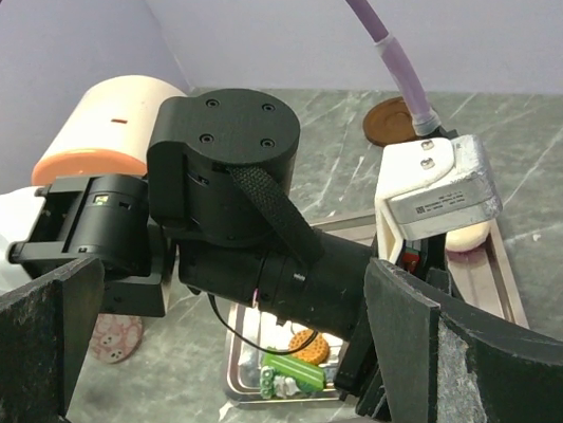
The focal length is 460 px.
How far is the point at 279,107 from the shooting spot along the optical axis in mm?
224

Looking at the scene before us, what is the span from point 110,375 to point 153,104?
0.392 meters

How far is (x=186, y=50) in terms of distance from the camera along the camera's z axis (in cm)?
101.7

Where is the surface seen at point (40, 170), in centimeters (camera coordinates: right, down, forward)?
(-32.5, -5.5, 59.4)

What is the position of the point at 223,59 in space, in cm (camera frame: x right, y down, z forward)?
(-12.7, -32.7, 98.3)

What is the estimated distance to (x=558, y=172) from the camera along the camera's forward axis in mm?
603

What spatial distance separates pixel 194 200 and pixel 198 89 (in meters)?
0.925

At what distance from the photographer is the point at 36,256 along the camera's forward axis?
0.786 feet

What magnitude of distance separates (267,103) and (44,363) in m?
0.158

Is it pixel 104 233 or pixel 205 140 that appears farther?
pixel 104 233

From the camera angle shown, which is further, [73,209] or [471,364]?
[73,209]

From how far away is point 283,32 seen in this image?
33.40 inches

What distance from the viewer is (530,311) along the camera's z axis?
50.5 centimetres

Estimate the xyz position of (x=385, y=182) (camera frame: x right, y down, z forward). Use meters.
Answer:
(0.046, -0.013, 0.210)

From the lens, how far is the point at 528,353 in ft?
0.234

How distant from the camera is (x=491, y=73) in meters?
0.716

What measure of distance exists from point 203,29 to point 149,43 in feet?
0.458

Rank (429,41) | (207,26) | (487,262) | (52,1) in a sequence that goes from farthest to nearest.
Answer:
(207,26), (52,1), (429,41), (487,262)

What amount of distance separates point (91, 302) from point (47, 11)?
851mm

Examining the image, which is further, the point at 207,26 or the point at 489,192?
the point at 207,26

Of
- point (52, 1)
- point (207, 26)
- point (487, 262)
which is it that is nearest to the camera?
point (487, 262)

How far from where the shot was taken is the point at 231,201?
0.699 ft

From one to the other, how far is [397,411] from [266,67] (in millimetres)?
890
